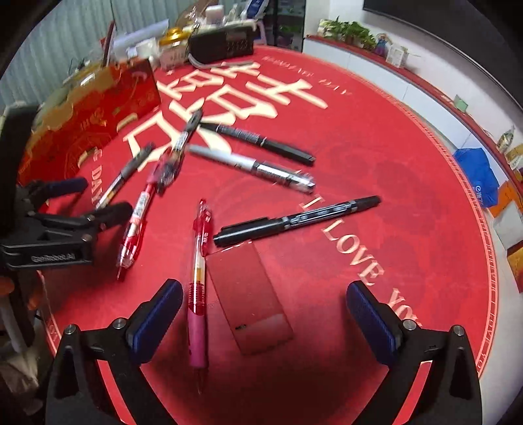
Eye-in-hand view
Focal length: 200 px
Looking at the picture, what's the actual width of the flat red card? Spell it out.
three centimetres

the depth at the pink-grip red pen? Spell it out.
twelve centimetres

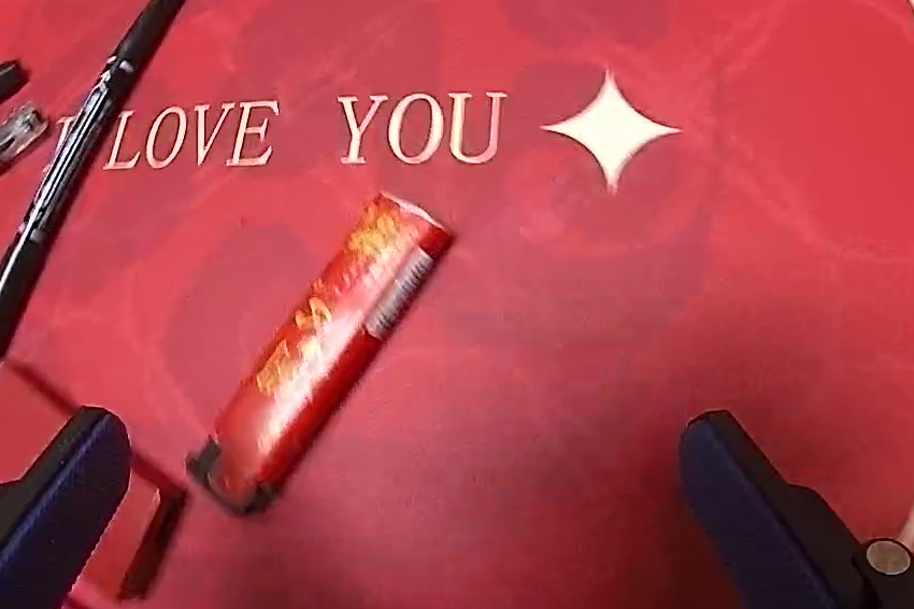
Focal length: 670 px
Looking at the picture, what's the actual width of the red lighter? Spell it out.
two centimetres

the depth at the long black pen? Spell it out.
nineteen centimetres

